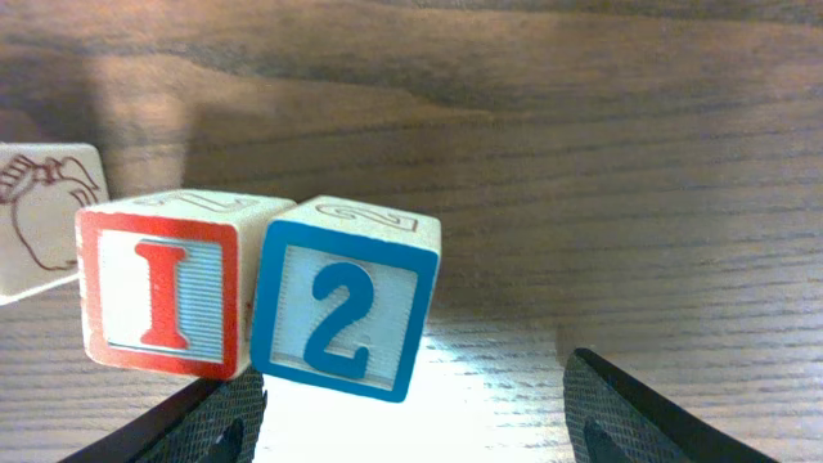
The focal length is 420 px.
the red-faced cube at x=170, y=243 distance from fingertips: 57 millimetres
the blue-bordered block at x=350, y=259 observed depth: 69 millimetres
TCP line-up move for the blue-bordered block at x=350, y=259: left by 9 millimetres, then up by 38 millimetres
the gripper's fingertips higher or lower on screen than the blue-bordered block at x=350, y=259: lower
